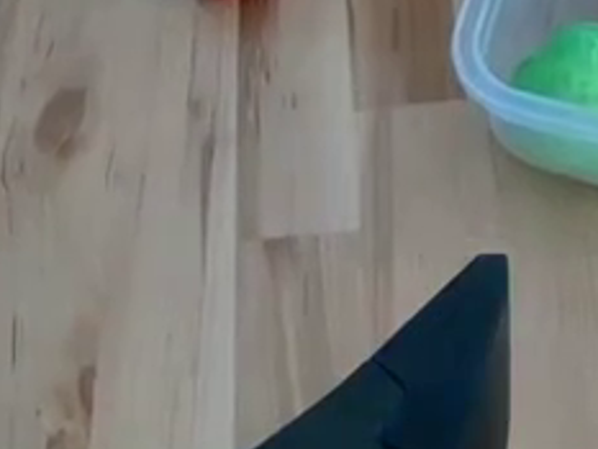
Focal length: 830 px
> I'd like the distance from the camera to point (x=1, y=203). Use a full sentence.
The distance between the camera and point (x=1, y=203) comes out to 13 inches.
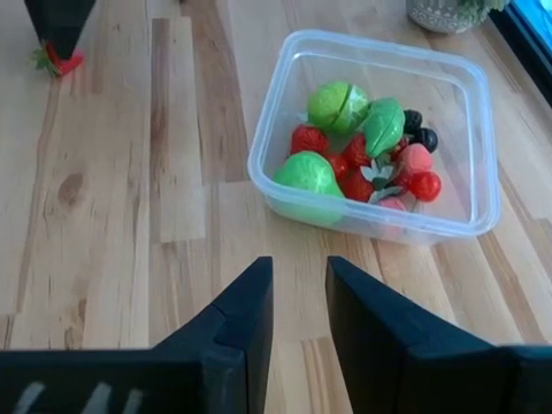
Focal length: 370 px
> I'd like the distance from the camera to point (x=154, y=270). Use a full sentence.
The distance between the camera and point (x=154, y=270) comes out to 11 inches.
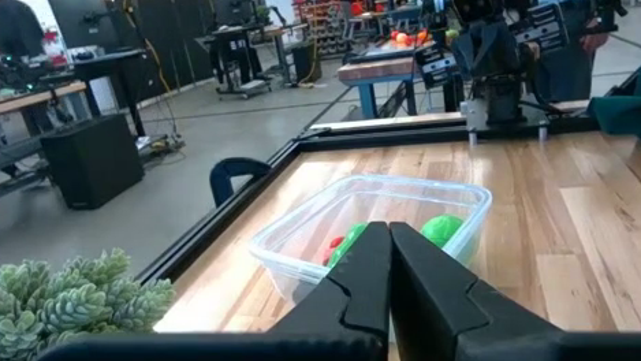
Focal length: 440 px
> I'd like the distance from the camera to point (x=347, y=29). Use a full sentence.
The distance between the camera and point (x=347, y=29) comes out to 199 inches.
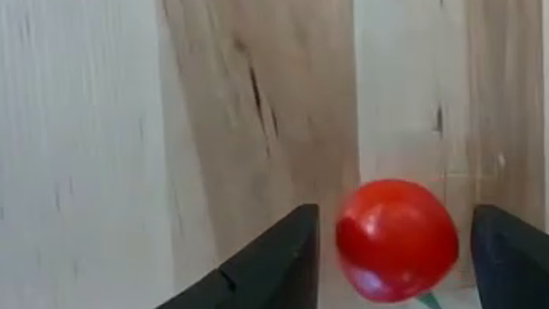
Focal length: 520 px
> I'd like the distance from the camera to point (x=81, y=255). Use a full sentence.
The distance between the camera and point (x=81, y=255) comes out to 5 inches.
